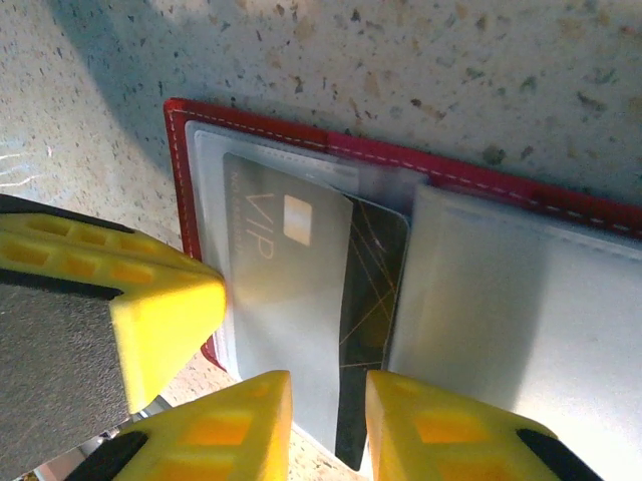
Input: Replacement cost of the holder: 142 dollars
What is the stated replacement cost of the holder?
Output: 142 dollars
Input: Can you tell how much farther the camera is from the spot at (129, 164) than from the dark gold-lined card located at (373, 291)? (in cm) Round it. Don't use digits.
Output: Seven centimetres
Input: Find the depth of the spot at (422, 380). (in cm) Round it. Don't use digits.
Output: Nine centimetres
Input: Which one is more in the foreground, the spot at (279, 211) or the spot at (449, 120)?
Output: The spot at (449, 120)
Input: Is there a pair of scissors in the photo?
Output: No, there are no scissors in view.
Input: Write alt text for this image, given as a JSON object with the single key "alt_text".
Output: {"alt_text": "Close-up of yellow robot gripper fingers over an open card holder with translucent sleeves on a speckled surface"}
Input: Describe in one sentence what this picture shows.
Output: Yellow gripper fingers reach toward a red-edged card holder with clear pockets, one of them holding cards, lying on a speckled surface.
